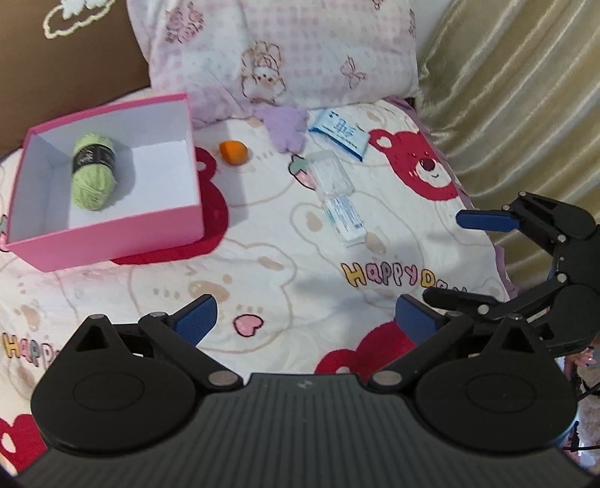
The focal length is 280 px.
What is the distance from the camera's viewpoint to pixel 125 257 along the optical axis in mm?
346

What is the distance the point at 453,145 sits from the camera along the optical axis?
0.875 meters

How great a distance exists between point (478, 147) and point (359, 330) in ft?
2.485

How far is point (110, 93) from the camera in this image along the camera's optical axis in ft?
1.343

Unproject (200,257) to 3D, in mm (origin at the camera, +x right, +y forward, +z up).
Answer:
(-143, 379, -31)

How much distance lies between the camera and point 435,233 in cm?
52.6

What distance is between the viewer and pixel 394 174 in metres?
0.558

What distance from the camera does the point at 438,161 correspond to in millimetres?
616

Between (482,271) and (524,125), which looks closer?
(482,271)

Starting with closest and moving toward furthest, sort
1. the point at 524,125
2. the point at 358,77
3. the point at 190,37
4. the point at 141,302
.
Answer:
the point at 141,302, the point at 190,37, the point at 358,77, the point at 524,125

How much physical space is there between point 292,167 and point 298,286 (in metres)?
0.218

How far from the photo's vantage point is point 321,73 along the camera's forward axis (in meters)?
0.513

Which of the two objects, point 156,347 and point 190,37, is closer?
point 156,347

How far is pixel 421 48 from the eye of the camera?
0.803 m

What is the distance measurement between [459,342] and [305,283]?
340 mm

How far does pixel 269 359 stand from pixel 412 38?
759mm

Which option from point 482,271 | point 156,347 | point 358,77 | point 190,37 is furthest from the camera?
point 358,77

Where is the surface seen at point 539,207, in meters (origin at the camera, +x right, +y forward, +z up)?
(0.206, 0.178, 0.025)

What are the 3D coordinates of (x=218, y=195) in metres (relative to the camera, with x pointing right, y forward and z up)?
(-0.134, 0.437, 0.064)

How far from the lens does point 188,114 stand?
35.4 cm

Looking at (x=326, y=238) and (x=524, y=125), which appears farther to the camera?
(x=524, y=125)

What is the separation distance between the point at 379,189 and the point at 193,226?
356 mm

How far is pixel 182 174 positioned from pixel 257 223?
15.3cm
